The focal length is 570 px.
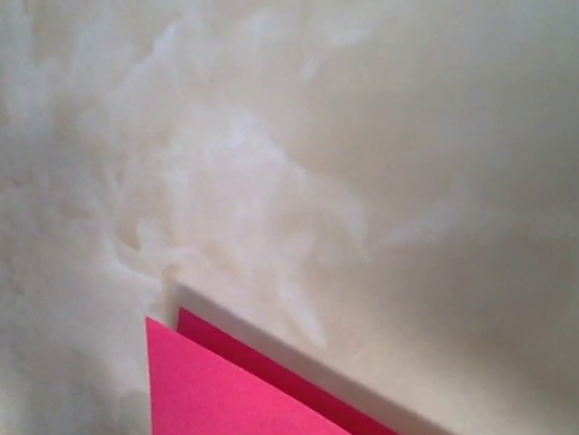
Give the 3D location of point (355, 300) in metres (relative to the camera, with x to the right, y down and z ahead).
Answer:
(0.014, 0.018, 0.120)

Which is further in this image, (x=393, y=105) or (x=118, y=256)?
(x=118, y=256)

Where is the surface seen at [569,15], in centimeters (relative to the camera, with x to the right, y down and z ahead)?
(4.3, -3.1, 9.2)

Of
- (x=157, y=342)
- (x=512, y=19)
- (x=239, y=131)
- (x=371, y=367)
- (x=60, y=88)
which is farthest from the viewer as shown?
(x=60, y=88)

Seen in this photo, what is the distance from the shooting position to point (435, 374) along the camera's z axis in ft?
0.360

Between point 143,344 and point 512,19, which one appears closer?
point 512,19

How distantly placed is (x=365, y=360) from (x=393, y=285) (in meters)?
0.018

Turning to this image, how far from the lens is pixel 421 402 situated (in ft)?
0.367

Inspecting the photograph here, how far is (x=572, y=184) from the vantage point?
93 mm

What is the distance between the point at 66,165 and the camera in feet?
0.635

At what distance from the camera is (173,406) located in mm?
161

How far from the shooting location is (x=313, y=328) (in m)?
0.128

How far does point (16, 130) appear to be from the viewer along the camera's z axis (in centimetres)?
21.6

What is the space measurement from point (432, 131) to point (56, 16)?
143 mm

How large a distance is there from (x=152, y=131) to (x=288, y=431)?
0.089 m

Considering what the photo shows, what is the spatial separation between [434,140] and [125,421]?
136mm

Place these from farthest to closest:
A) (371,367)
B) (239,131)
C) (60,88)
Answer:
(60,88)
(239,131)
(371,367)

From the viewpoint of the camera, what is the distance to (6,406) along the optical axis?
0.804 feet

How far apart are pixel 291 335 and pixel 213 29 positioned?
7.7 cm

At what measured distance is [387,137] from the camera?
0.113 meters

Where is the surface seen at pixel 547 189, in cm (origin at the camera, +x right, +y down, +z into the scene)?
(4.2, -0.4, 9.5)

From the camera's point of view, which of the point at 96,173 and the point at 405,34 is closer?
the point at 405,34

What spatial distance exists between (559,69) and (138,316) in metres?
0.130
